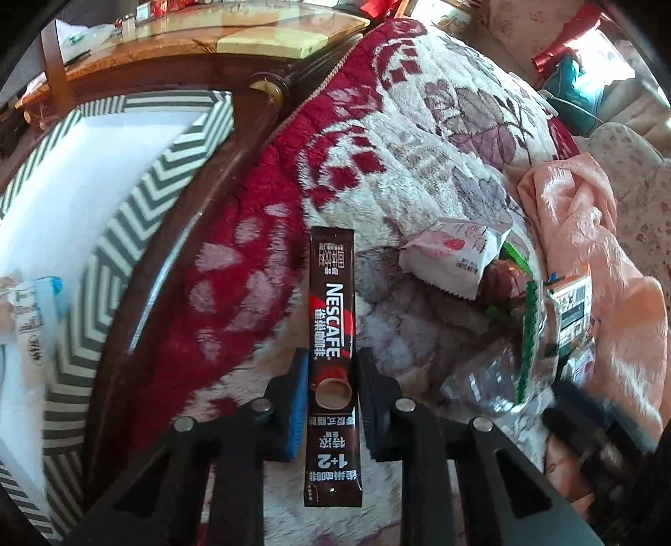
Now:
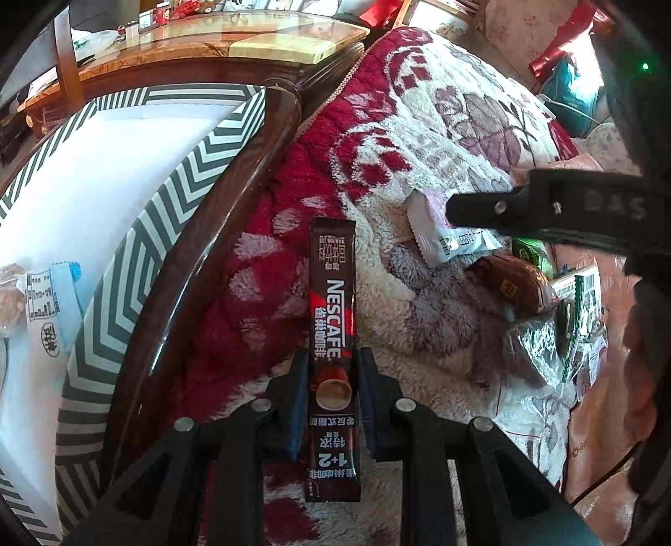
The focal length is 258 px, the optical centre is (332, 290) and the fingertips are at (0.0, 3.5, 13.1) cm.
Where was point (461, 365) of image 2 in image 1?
[414, 384]
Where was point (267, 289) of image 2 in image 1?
[221, 302]
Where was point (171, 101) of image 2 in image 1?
[145, 108]
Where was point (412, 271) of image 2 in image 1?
[369, 283]
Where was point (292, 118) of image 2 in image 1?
[265, 121]
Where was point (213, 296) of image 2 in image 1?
[174, 308]
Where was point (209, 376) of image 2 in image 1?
[170, 383]
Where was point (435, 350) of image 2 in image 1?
[385, 368]
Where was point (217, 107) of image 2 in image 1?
[185, 115]
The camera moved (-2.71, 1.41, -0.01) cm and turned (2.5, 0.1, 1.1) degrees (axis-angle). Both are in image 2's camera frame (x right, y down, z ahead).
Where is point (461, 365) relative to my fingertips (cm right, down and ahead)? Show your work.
In image 1: (414, 384)
Lens distortion: too large to triangulate
Depth ≈ 13.2 cm
Right of the camera ≈ 7.5 cm
Down from the camera ≈ 4.4 cm
From the fingertips = (right, down, depth) - fingertips = (7.5, 4.4, 13.2) - (0.0, 3.5, 13.1) = (7.5, 0.9, 0.1) cm
Between the fingers? no
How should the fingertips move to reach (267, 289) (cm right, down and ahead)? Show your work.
In image 1: (221, 302)
Lens distortion: too large to triangulate
Depth ≈ 13.5 cm
Right of the camera = (x - centre x) * depth / focal length = (267 - 332) * 13.5 / 258 = -3.4 cm
Down from the camera = (y - centre y) * depth / focal length = (289 - 290) * 13.5 / 258 = -0.1 cm
From the fingertips = (right, down, depth) - fingertips = (-3.4, -0.1, 13.5) - (0.0, 3.5, 13.1) = (-3.4, -3.6, 0.4) cm
Between the fingers? no
